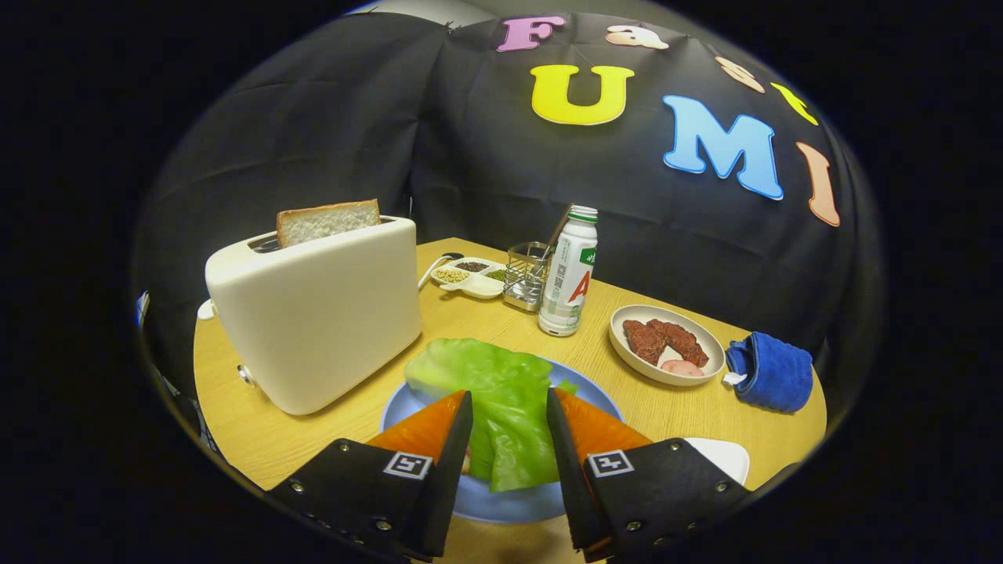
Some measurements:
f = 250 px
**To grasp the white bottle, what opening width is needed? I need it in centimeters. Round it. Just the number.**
6

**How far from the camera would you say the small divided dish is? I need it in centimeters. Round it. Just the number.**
47

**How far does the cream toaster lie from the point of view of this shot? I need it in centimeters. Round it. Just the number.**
15

